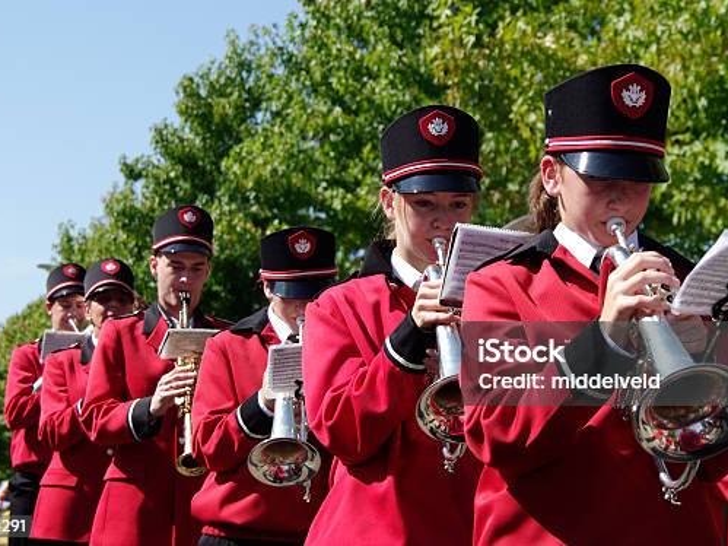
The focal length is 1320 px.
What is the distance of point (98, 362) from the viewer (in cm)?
753

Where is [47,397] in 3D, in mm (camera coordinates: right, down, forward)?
(-2190, 863, 9161)

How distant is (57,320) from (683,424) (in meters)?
10.0

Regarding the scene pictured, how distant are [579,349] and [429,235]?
152 cm

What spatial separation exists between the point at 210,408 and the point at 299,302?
0.67 m

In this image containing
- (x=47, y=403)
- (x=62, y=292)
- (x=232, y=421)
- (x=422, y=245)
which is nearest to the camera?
(x=422, y=245)

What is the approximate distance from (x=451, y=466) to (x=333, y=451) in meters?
0.43

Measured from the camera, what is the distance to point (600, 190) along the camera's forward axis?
3446 millimetres

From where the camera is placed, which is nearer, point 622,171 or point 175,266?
point 622,171

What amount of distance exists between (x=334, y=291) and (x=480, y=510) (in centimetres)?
144

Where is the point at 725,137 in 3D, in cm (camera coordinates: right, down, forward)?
(356, -133, 1296)

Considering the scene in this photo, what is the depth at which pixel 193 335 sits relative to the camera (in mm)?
6942

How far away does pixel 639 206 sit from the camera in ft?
11.2

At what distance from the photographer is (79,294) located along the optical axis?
1225 centimetres

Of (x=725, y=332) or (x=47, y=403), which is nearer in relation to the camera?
(x=725, y=332)

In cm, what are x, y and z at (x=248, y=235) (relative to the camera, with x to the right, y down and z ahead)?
(-236, -76, 2708)

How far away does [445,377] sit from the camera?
379 cm

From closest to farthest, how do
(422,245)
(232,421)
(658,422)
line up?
(658,422) → (422,245) → (232,421)

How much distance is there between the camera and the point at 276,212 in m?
25.7

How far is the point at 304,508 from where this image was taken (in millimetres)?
5934

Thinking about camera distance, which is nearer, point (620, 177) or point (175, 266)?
point (620, 177)

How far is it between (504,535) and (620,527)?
0.31 meters

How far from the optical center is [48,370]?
9.32m
